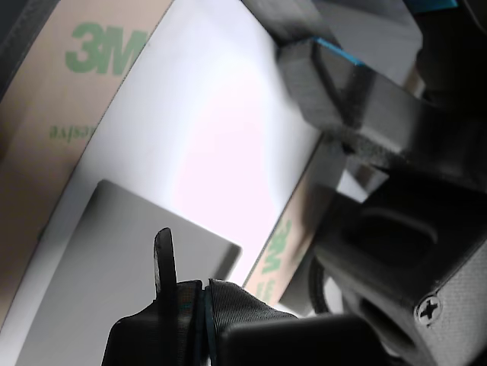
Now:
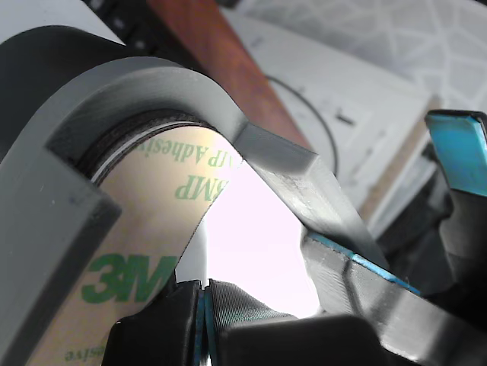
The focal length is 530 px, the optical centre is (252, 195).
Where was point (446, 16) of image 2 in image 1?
out of view
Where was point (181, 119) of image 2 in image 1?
out of view
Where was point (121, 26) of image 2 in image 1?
out of view
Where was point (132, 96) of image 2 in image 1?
out of view
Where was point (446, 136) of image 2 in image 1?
out of view
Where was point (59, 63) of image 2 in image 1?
out of view
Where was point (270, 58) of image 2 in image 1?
hidden
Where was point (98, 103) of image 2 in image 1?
out of view
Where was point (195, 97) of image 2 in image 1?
out of view
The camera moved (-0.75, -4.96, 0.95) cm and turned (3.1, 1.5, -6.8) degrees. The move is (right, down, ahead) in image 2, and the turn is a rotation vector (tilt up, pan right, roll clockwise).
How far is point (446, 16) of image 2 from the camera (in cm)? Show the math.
In image 1: out of view, so can't triangulate
Depth by eye: about 215.6 cm
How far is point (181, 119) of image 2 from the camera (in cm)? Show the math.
In image 1: out of view, so can't triangulate
Depth by eye: about 10.5 cm
